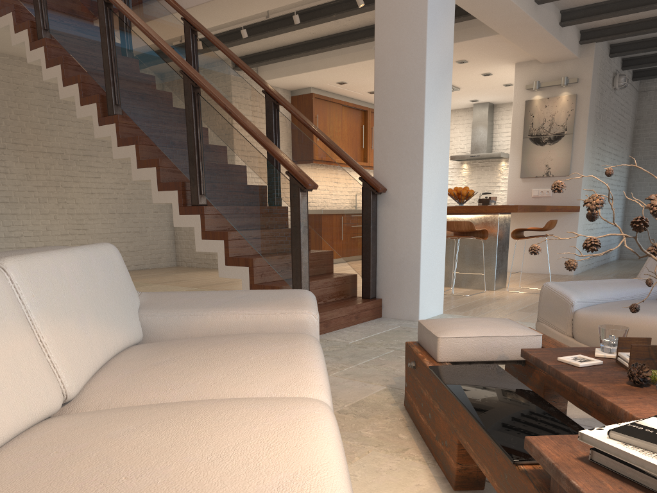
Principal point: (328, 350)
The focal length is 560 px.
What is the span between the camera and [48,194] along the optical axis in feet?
25.4

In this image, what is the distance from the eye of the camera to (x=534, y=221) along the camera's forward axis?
7836 mm

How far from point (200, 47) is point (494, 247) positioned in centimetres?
359

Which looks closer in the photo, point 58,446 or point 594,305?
point 58,446

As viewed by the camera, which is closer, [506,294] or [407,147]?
[407,147]

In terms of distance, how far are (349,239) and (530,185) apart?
428 cm

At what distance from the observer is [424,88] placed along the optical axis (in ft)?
13.5

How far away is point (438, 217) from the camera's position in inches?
179

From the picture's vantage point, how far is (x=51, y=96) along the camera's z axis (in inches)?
300

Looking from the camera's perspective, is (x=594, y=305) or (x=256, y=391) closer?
(x=256, y=391)

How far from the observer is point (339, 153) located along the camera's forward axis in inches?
178

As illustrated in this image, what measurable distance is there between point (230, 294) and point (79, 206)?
6811 mm

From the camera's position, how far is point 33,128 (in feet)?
24.6

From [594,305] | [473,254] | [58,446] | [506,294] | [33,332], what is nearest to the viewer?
[58,446]

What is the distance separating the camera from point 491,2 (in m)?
5.20

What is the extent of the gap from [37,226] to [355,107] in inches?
220

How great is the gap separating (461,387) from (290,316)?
76 cm

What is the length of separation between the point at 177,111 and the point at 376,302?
2.15 metres

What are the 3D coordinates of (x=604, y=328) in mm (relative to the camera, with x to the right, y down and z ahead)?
(920, -75, 1866)

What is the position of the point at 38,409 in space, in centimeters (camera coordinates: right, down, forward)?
(-65, 13, 126)

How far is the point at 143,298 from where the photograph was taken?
2.36 metres

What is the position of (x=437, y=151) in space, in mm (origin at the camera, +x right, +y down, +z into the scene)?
(850, -1560, 4372)

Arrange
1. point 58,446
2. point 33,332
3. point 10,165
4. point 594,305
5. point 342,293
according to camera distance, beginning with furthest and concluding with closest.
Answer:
point 10,165
point 342,293
point 594,305
point 33,332
point 58,446
